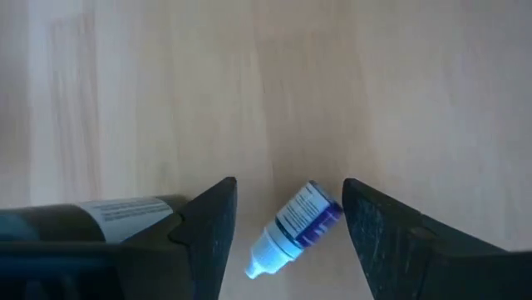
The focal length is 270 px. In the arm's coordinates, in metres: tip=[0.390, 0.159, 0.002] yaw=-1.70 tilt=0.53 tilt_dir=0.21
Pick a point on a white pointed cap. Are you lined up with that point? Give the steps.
White pointed cap: at (269, 252)
Going straight down, the gripper lands at: (291, 196)
Error right in the picture ≈ -0.007 m
Error up in the picture ≈ -0.021 m
Picture right, in the arm's axes = (cos(yaw), sin(yaw)) = (cos(-1.70), sin(-1.70)) = (-0.129, -0.992)
Picture up, in the arm's axes = (-sin(yaw), cos(yaw)) = (0.992, -0.129)
Move = error right · picture right + error up · picture up = -0.007 · (-0.129, -0.992) + (-0.021) · (0.992, -0.129) = (-0.020, 0.010) m
Goal = tip + move = (0.390, 0.159) + (-0.020, 0.010) = (0.370, 0.169) m
Distance to move = √((-0.020)² + 0.010²) = 0.022 m
Lined up (within 0.02 m)? 0.022 ≥ 0.02, so no
